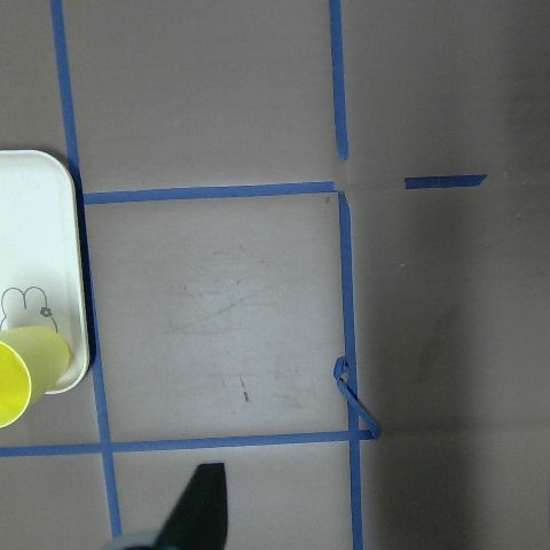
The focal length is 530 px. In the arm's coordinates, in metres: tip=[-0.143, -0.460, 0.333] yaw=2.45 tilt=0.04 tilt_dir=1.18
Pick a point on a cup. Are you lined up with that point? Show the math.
Cup: pixel (25, 358)
Spot straight below the gripper: (360, 286)
Error right in the image ≈ -0.266 m
Error up in the image ≈ -0.039 m
Image right, in the arm's axes = (cos(yaw), sin(yaw)) = (cos(2.45), sin(2.45)) = (-0.770, 0.638)
Image up, in the arm's axes = (-sin(yaw), cos(yaw)) = (-0.638, -0.770)
Move = error right × image right + error up × image up = -0.266 × (-0.770, 0.638) + (-0.039) × (-0.638, -0.770) = (0.230, -0.140) m
Goal = tip + move = (-0.143, -0.460) + (0.230, -0.140) = (0.087, -0.600) m
Length of the move = √(0.230² + (-0.140)²) = 0.269 m
Lined up (within 0.02 m)? 0.269 ≥ 0.02, so no
